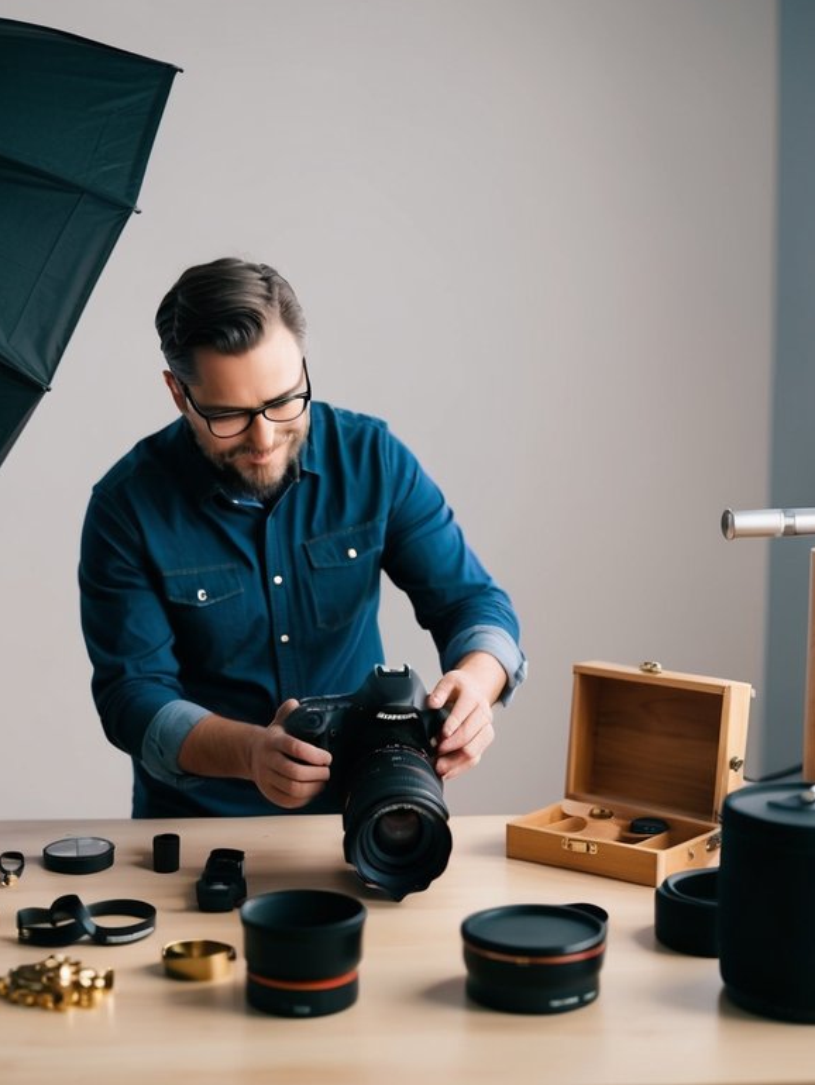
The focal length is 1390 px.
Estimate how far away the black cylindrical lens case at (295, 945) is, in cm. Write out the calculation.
Opposite edges: (303, 888), (303, 1018)
Physical size ≈ 10.8 cm
Size in pixels = 1018 − 888 = 130 px
Depth = focal length × physical size / size in pixels = 1390 × 10.8 / 130 = 115.5 cm
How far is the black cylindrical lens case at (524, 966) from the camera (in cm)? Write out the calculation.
Opposite edges: (461, 952), (605, 952)
Physical size ≈ 12.0 cm
Size in pixels = 605 − 461 = 144 px
Depth = focal length × physical size / size in pixels = 1390 × 12.0 / 144 = 115.8 cm
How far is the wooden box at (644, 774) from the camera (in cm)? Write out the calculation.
Opposite edges: (510, 820), (716, 864)
Physical size ≈ 24.5 cm
Size in pixels = √((716 − 510)² + (864 − 820)²) = 211 px
Depth = focal length × physical size / size in pixels = 1390 × 24.5 / 211 = 161.4 cm
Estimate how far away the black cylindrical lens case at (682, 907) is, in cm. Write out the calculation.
Opposite edges: (687, 870), (687, 955)
Physical size ≈ 7.9 cm
Size in pixels = 955 − 870 = 85 px
Depth = focal length × physical size / size in pixels = 1390 × 7.9 / 85 = 129.2 cm
